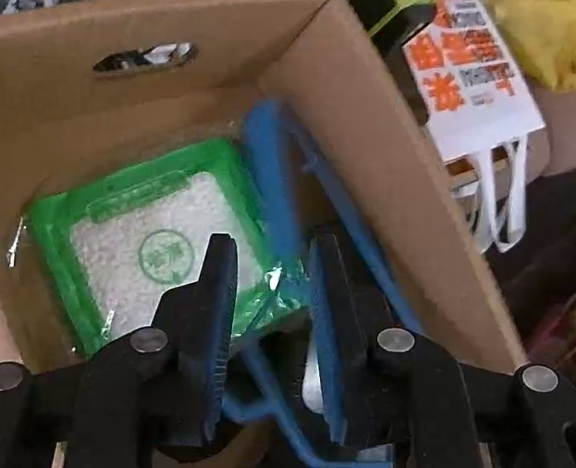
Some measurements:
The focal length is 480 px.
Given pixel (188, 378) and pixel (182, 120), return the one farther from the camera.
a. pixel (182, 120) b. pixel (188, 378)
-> a
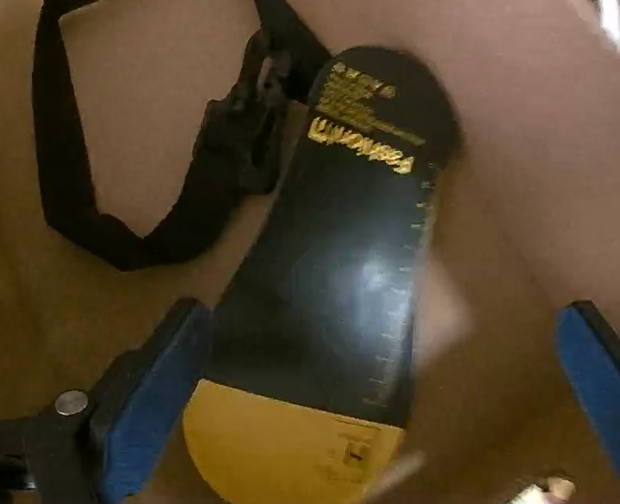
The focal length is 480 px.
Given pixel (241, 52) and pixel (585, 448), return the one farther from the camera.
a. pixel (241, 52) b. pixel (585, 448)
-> a
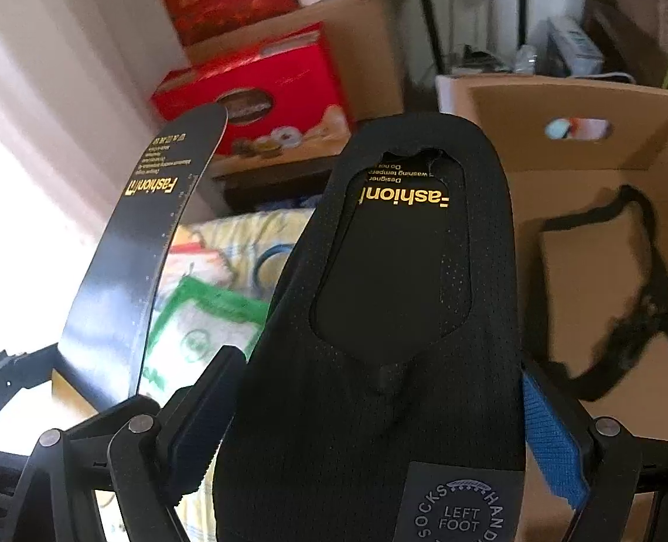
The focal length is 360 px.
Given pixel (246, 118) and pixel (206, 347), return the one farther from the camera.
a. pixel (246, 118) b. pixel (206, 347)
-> a
